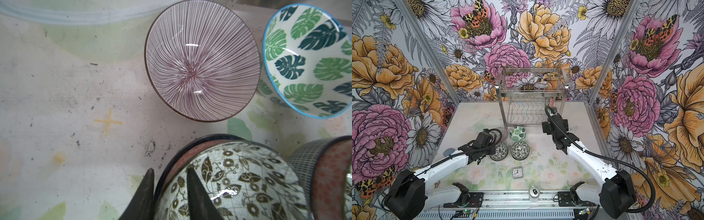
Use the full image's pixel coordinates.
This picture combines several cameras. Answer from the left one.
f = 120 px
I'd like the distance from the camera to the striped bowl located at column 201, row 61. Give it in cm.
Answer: I'd say 16.1 centimeters.
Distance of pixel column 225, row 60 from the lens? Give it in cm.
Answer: Maybe 15.0 centimeters.
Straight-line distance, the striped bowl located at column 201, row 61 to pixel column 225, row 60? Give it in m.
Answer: approx 0.029 meters
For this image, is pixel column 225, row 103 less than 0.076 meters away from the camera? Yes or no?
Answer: no
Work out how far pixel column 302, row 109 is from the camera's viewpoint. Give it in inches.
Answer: Approximately 5.3 inches.
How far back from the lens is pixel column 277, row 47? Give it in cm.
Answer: Pixel column 277, row 47 sits about 17.8 centimeters away.
